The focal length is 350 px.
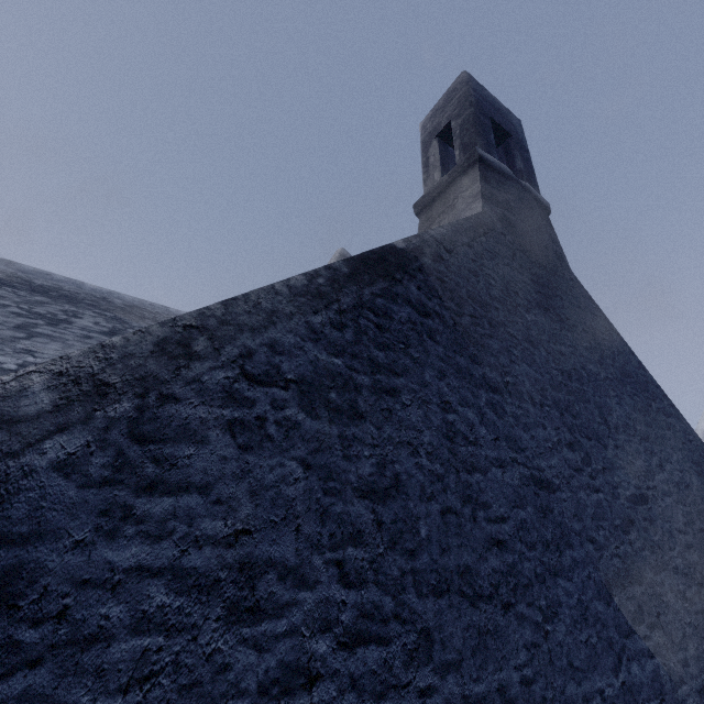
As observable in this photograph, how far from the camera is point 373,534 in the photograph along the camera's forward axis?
1955 mm

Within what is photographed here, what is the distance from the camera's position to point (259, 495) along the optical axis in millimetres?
1667

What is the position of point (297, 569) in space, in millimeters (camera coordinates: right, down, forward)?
(-256, 1023, 1657)

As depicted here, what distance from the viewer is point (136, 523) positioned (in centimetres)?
137

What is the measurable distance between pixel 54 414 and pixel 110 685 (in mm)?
951

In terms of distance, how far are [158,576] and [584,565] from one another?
3.41m

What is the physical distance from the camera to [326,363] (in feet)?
7.08

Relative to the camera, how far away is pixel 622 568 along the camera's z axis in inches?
133

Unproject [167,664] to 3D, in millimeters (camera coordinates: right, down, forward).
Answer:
(-670, 1138, 1280)

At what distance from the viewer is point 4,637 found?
108 cm

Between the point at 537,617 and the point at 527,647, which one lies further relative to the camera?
the point at 537,617

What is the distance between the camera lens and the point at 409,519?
213cm

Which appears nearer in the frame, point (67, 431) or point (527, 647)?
point (67, 431)

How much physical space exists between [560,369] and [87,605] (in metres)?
4.46

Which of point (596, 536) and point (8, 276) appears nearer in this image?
point (596, 536)

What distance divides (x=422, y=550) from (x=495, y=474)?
0.99 meters

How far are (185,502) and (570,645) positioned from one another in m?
3.00

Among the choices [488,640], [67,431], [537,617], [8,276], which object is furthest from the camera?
[8,276]

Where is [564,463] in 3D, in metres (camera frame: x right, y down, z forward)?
(2.09, 1.10, 3.46)

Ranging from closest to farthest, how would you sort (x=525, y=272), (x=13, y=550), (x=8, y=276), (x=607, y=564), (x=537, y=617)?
(x=13, y=550) → (x=537, y=617) → (x=607, y=564) → (x=525, y=272) → (x=8, y=276)

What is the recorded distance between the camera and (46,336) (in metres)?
4.97

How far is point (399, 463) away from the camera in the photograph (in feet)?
7.33

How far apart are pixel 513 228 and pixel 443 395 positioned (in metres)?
3.18
